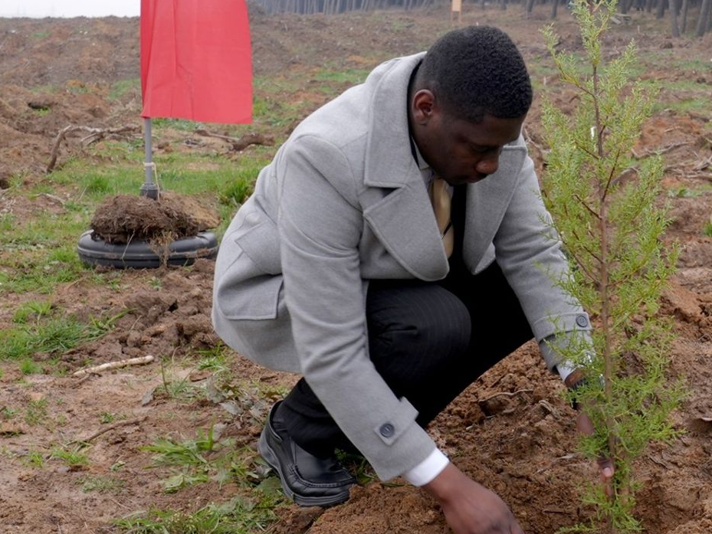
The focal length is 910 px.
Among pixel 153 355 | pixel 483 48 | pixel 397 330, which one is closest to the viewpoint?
pixel 483 48

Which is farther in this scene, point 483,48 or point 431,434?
point 431,434

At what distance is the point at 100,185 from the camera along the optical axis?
311 inches

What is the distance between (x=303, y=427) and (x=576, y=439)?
3.22ft

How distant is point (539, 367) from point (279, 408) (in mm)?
1095

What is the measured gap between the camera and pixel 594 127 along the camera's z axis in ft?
7.24

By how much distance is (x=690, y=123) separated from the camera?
9950mm

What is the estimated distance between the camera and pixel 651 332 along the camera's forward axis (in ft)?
7.39

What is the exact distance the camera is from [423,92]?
2139 mm

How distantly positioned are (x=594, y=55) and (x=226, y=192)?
5.54 m

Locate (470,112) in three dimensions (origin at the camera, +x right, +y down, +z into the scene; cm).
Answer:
(26, -35, 205)

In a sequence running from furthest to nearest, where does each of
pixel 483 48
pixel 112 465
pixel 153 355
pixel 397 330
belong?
pixel 153 355, pixel 112 465, pixel 397 330, pixel 483 48

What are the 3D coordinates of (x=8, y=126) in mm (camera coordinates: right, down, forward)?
(-4360, -1767, 11456)

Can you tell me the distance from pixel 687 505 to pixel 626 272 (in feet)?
2.83

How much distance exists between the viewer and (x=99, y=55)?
988 inches

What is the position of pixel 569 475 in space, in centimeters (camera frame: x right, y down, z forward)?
(66, 65, 284)

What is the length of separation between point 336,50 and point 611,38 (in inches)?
327

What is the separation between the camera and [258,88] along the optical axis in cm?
1905

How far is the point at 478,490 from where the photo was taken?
6.99 ft

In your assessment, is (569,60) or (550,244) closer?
(569,60)

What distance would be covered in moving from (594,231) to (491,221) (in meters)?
0.32

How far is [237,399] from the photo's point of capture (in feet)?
11.7

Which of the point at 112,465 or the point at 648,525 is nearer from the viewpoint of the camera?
the point at 648,525
